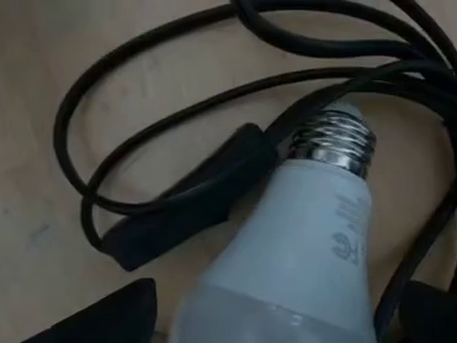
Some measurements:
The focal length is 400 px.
TCP delta to the inline switch at column 189, row 204 - 2.6 centimeters to the left, then 1.6 centimeters up, then 2.7 centimeters forward
distance from camera to the lightbulb at column 286, row 310 - 9.0 centimeters
